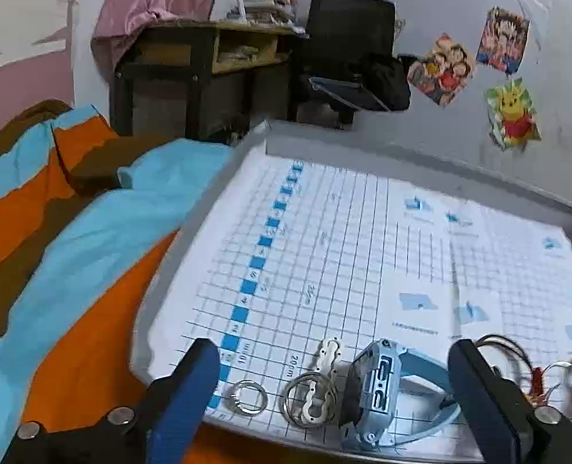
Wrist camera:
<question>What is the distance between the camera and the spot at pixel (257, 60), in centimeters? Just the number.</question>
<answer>122.0</answer>
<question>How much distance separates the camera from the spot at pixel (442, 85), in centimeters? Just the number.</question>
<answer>170.3</answer>
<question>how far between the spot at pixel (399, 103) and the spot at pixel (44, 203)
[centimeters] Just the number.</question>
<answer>132.2</answer>
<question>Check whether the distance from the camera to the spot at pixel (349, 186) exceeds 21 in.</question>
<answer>No</answer>
